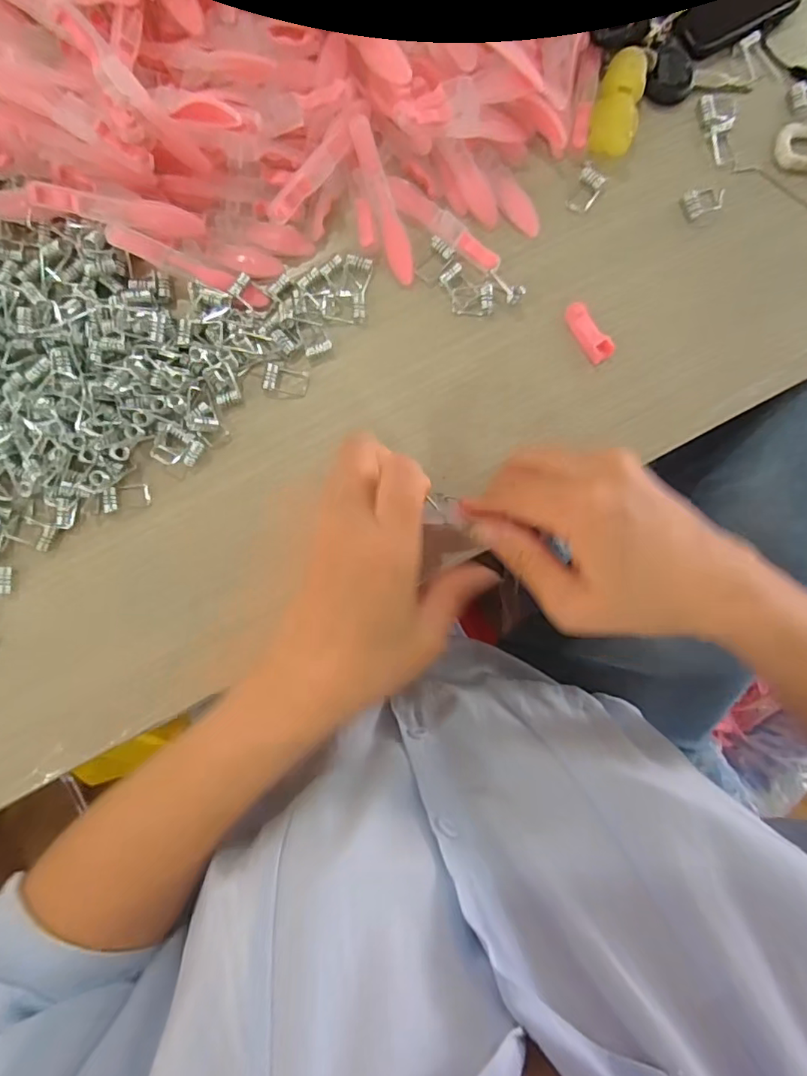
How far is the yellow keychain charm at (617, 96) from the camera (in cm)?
29.9
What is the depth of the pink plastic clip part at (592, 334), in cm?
30.3
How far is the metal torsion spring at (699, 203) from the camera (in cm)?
31.1
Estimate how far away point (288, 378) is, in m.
0.289
